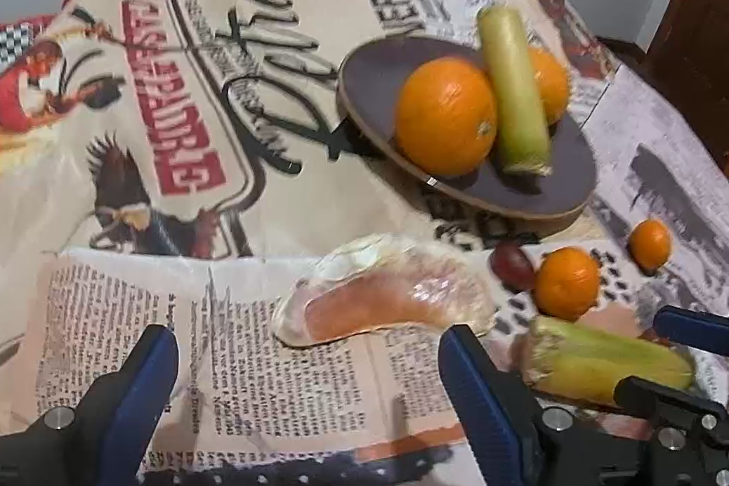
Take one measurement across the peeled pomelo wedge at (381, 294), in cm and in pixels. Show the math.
Real size ≈ 4.4 cm
Edges: (377, 234), (384, 327)
Size in the image = sqrt((384 - 377)^2 + (327 - 234)^2) = 93 px
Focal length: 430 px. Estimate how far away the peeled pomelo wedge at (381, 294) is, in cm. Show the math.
Depth = focal length * real size / size in the image = 430 * 4.4 / 93 = 20.3 cm
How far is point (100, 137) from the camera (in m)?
0.239
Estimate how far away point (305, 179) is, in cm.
24.0
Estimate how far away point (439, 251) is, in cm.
20.0
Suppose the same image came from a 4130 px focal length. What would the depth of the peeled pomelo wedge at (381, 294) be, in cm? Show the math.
Depth = focal length * real size / size in the image = 4130 * 4.4 / 93 = 195.4 cm
